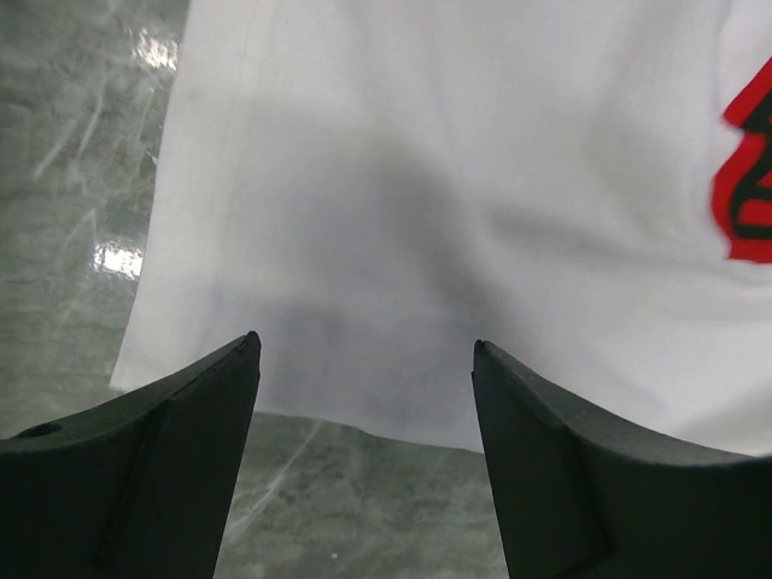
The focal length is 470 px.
Tell me how far the end effector's fingertips are from the white cloth @ (x=401, y=181). Use meters.
0.064 metres

